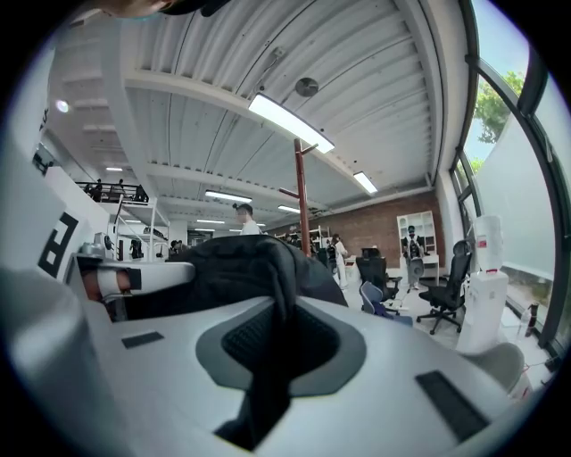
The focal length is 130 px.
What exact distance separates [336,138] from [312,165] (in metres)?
0.845

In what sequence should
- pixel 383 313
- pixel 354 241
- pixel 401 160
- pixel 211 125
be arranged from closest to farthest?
pixel 383 313, pixel 211 125, pixel 401 160, pixel 354 241

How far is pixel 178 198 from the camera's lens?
367.9cm

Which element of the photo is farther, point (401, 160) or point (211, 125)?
point (401, 160)

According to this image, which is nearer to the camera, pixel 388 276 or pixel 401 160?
pixel 401 160

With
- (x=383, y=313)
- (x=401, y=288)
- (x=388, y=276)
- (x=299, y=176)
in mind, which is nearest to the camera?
(x=299, y=176)

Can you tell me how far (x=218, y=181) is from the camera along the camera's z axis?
9.284 ft

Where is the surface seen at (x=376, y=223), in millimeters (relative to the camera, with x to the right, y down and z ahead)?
(3011, -172, 4017)

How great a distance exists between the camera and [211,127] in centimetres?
154.7

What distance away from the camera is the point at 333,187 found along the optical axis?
377.9cm

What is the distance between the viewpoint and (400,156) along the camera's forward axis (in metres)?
2.148

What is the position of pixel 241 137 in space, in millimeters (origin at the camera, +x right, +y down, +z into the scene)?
(-729, -1451, 1848)

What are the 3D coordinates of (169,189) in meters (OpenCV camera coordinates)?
(-3.384, -1.130, 3.084)

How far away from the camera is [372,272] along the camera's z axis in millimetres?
1741

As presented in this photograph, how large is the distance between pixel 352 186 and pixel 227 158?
3407mm

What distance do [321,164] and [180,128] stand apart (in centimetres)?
265.4

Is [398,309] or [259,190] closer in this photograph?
[398,309]

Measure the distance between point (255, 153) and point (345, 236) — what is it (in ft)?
13.729

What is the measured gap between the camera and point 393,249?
355.8 cm

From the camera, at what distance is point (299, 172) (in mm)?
542

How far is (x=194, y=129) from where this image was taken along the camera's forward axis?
4.960ft

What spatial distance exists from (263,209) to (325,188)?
238.6 centimetres

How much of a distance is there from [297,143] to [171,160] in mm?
2931
